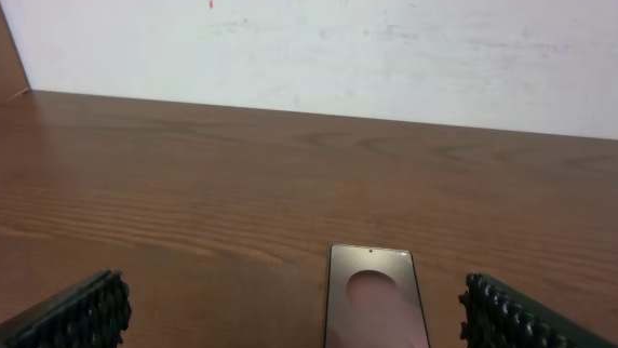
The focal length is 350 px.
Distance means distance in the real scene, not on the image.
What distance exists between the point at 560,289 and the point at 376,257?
6.64 inches

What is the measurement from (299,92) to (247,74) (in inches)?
3.65

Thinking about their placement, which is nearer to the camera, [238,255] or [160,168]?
[238,255]

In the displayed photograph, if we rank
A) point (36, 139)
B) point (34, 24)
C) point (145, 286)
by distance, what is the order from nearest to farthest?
point (145, 286) → point (36, 139) → point (34, 24)

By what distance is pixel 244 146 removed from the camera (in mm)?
505

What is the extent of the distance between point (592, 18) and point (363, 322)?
574 mm

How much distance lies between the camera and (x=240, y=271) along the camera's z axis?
312 millimetres

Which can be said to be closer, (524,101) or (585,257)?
(585,257)

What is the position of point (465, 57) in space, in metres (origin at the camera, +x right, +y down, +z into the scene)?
(0.250, -0.186, 0.561)

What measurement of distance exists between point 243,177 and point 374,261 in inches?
7.73

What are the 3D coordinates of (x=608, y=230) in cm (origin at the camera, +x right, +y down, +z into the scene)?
(33.9, 6.4, 39.9)

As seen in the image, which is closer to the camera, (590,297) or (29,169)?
(590,297)

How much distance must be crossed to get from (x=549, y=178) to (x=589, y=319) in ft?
0.805

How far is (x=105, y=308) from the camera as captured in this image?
0.083 m

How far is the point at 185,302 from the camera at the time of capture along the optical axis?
11.08 inches

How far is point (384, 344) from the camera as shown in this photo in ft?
0.867

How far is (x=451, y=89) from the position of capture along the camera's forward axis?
1.930 ft

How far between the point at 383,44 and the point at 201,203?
37.5 centimetres

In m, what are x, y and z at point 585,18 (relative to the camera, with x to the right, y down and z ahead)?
(0.415, -0.233, 0.525)

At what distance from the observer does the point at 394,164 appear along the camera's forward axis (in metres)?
0.489

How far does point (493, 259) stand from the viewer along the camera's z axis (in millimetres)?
347

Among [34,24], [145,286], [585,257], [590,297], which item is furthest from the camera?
[34,24]

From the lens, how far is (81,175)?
1.362ft
